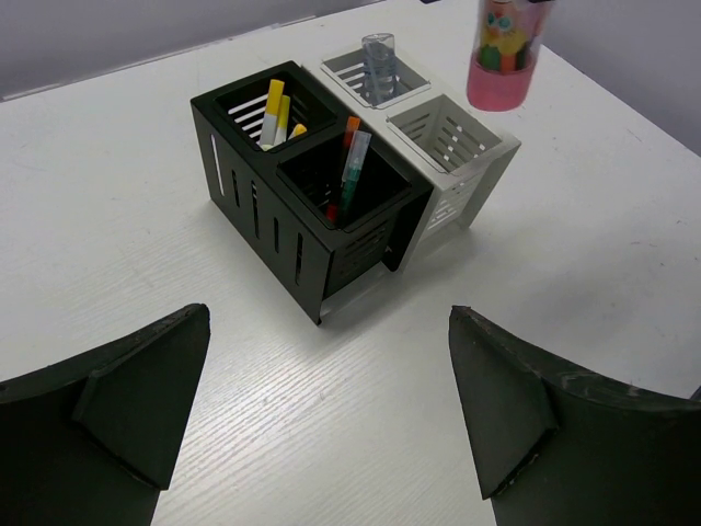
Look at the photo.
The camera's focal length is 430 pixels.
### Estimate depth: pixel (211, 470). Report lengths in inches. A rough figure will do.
Approximately 13 in.

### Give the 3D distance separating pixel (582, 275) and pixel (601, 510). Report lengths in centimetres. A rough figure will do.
I get 47 cm.

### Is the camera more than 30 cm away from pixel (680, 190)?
yes

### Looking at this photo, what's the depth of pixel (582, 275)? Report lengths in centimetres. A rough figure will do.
Looks like 48 cm.

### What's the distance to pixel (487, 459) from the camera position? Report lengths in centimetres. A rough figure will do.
Close to 11 cm.

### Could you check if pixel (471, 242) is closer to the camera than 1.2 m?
yes

